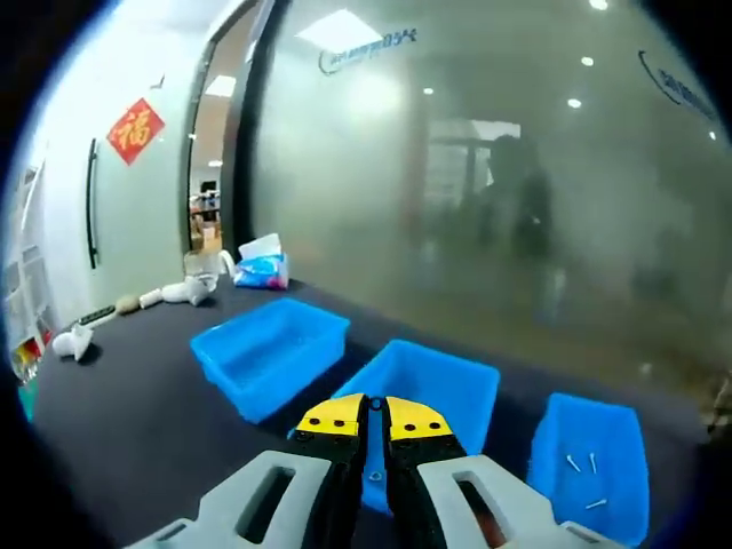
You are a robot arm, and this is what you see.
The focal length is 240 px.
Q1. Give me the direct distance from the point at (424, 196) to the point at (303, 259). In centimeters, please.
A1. 32.1 centimeters

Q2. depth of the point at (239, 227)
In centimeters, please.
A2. 63.1 centimeters

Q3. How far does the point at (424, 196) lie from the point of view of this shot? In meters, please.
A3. 0.344 meters

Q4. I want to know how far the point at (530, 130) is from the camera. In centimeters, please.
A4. 22.7 centimeters

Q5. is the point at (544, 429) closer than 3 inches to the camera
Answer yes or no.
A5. No

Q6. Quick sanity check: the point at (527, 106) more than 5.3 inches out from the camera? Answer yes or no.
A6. Yes

